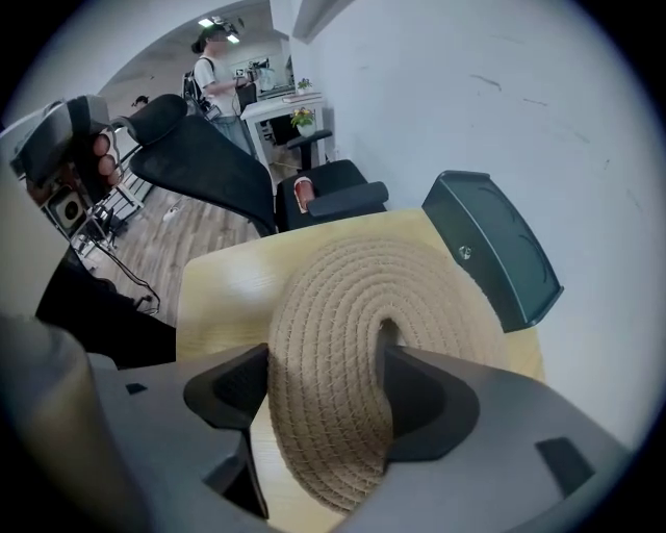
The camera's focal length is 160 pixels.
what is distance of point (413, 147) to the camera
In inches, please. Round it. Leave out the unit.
15
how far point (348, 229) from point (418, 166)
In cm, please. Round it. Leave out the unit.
36
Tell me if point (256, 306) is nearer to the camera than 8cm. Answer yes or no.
No.
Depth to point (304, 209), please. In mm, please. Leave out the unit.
667
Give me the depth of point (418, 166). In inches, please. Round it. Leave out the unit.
15
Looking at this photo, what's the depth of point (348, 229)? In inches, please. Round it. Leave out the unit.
10
